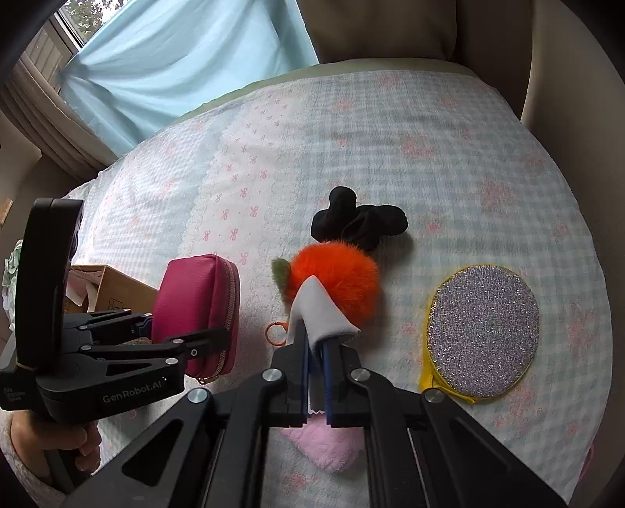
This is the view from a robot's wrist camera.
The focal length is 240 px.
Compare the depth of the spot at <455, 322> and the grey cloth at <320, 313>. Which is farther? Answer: The spot at <455, 322>.
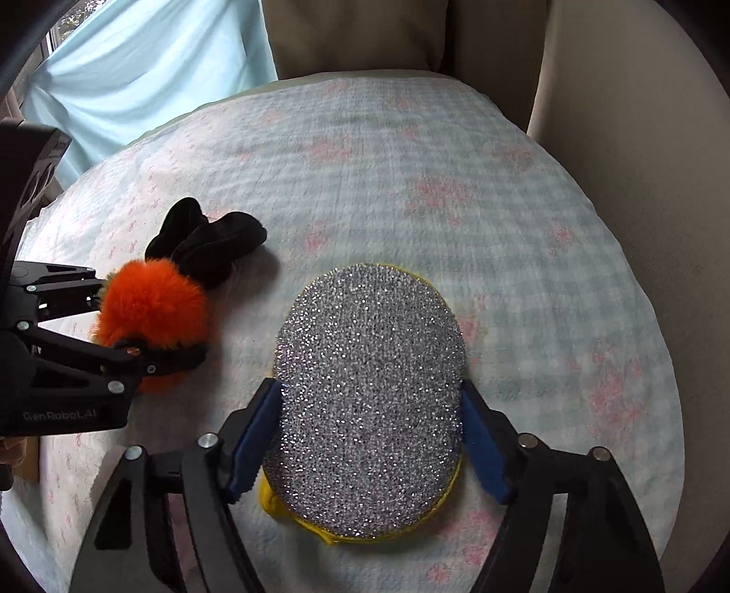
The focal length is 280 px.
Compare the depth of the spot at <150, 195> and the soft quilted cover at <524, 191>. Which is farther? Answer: The spot at <150, 195>.
